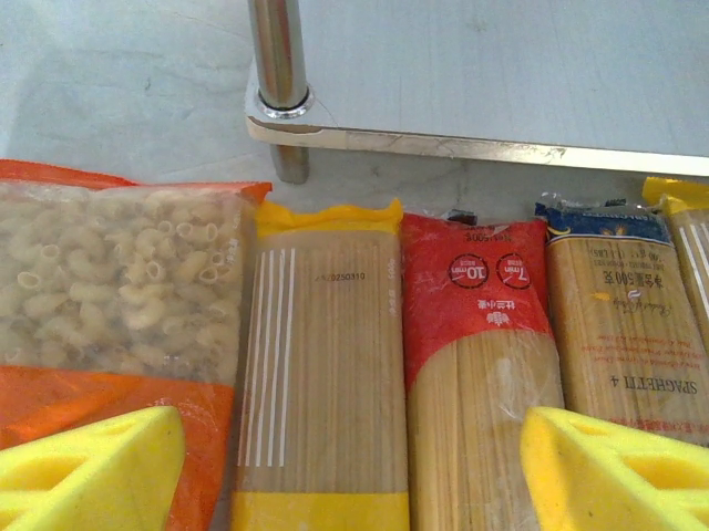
**Question:** What's the spatial distance between point (x=606, y=489) and point (x=109, y=392) (m)? Digits only.
**Answer:** 0.188

**Question:** dist point (x=165, y=152) to point (x=352, y=459) (m)? Digits only.
**Answer:** 0.227

**Question:** How far away does point (x=165, y=152) sit from the point where this was shot (m)? Digits only.
**Answer:** 0.291

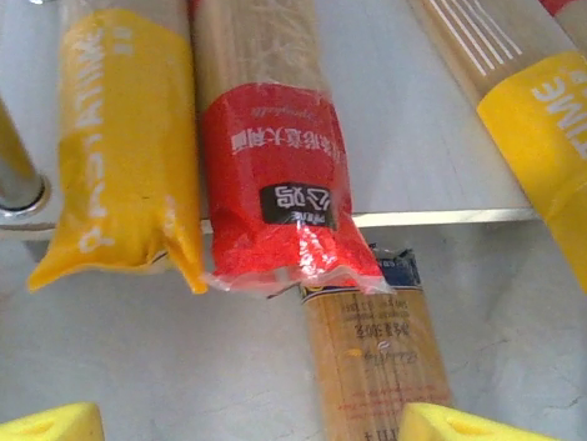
**Question:** What's the spatial distance between point (x=300, y=334) and point (x=538, y=419) (m)? Digits only.
**Answer:** 0.156

**Question:** dist point (x=505, y=252) to point (x=104, y=25) (m)? Digits only.
**Answer:** 0.303

**Question:** How far away does point (x=104, y=25) sit from the point where this was shot (m)? Digits only.
**Answer:** 0.249

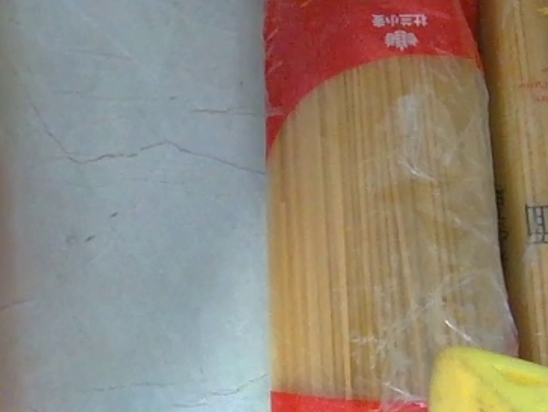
**Question:** What's the spatial distance between point (x=68, y=269) and point (x=260, y=272) (m)? Digits only.
**Answer:** 0.068

**Question:** dist point (x=3, y=49) to point (x=281, y=190) (m)? Digits only.
**Answer:** 0.118

**Question:** How far away does point (x=245, y=132) sit from the point where this was shot (m)? Digits only.
**Answer:** 0.225

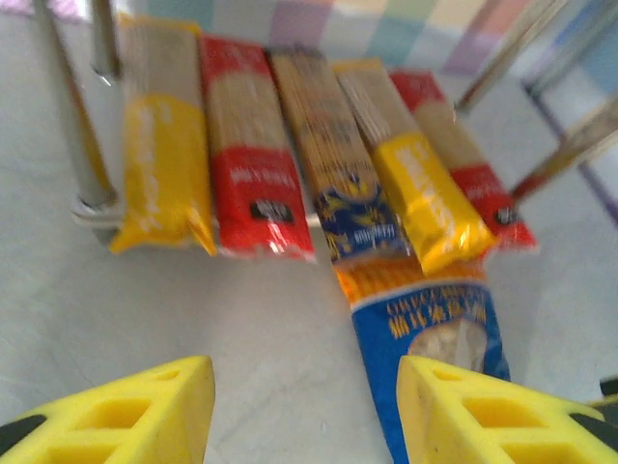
**Question:** What's the spatial distance between point (x=462, y=375) and point (x=301, y=276) (m)? Digits only.
**Answer:** 0.333

**Question:** dist point (x=96, y=364) to point (x=216, y=164) (m)? Digits only.
**Answer:** 0.197

**Question:** How far away does point (x=142, y=113) sit from the point where this was shot (m)? Digits only.
**Answer:** 0.326

